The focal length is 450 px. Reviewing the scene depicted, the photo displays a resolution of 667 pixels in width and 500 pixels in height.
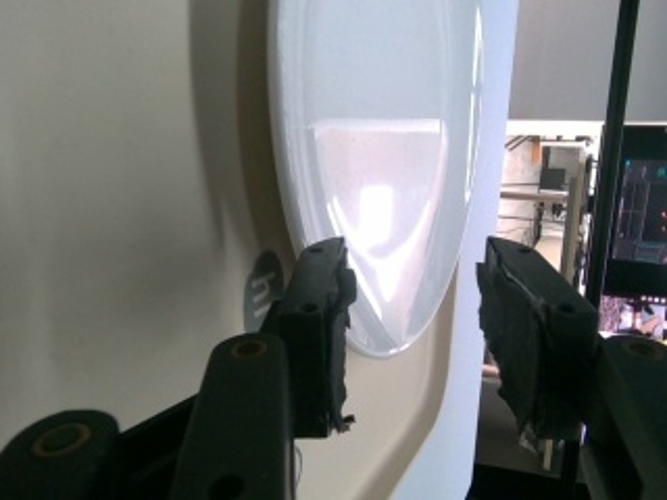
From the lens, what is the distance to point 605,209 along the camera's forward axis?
116.0 centimetres

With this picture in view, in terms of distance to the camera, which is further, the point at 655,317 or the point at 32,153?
the point at 655,317

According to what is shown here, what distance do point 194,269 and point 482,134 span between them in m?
0.279

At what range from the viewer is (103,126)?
89 mm

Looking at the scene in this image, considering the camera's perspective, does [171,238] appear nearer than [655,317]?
Yes

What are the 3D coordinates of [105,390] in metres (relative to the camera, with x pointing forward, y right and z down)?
(0.095, -0.045, 0.028)

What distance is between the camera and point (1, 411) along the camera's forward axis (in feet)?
0.262

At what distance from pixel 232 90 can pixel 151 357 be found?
0.066 metres

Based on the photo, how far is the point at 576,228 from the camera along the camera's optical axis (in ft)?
4.845

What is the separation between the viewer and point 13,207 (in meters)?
0.079

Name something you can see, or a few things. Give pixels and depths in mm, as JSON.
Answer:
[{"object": "lit monitor", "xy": [659, 209], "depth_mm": 1428}, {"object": "plate", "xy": [378, 157], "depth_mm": 185}]

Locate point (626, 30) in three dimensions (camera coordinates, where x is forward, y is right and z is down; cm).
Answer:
(94.3, 65.1, -49.0)

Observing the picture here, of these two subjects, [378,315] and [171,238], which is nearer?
[171,238]

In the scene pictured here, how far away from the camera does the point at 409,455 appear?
244 millimetres

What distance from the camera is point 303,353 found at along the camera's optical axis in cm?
7.6

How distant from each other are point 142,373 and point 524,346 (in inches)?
3.11

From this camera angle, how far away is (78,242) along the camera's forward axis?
0.288 feet

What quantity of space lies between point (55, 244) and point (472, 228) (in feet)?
0.975
